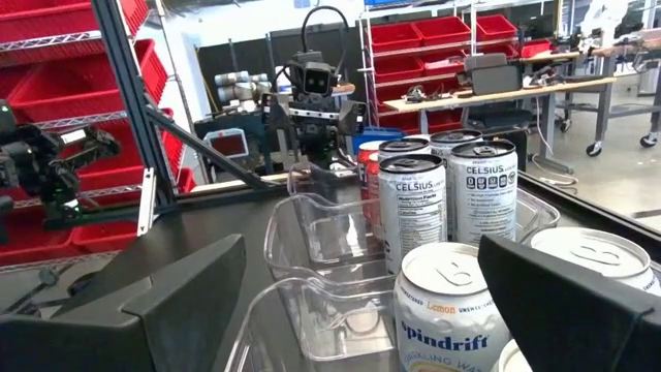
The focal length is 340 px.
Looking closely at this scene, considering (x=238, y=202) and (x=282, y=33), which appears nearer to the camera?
(x=238, y=202)

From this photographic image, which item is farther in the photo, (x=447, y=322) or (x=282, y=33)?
(x=282, y=33)

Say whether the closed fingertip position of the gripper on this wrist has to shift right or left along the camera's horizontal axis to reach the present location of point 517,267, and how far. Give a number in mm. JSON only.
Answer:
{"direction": "right", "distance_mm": 39}

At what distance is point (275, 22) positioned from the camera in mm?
3488

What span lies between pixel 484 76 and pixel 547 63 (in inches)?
30.37

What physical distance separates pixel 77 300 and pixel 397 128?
310.7 centimetres

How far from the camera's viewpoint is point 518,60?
9.642ft

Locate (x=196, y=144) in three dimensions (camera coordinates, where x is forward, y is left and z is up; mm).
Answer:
(721, 291, 98)

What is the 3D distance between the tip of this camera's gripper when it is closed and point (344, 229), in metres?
0.338

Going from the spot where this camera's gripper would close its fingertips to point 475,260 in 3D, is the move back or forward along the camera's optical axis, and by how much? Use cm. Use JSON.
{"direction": "forward", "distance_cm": 9.1}

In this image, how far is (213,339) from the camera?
8.6 centimetres

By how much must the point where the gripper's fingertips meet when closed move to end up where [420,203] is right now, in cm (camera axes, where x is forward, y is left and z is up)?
(17.1, -6.4, 0.7)

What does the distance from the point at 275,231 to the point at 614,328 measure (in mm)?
307

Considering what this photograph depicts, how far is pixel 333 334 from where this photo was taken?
331 mm

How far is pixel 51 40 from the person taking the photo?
4.450 ft

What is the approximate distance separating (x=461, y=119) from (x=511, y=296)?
3.363 meters

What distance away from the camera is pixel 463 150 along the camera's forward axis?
31.1 cm

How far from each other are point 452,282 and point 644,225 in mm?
384

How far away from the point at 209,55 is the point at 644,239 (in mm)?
3445

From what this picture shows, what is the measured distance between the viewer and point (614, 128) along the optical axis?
12.288 feet

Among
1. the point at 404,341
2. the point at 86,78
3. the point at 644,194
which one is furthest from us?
the point at 644,194

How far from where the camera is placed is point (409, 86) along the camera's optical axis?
3.420 meters

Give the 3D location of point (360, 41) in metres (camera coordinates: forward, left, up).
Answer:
(3.336, -0.295, 1.477)

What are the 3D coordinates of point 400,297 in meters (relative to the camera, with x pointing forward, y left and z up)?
(0.197, -0.040, -0.063)

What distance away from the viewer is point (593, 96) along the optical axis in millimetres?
3866

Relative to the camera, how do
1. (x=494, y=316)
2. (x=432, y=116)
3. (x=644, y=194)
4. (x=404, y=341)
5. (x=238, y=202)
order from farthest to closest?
(x=432, y=116), (x=644, y=194), (x=238, y=202), (x=404, y=341), (x=494, y=316)

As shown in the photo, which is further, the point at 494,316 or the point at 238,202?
the point at 238,202
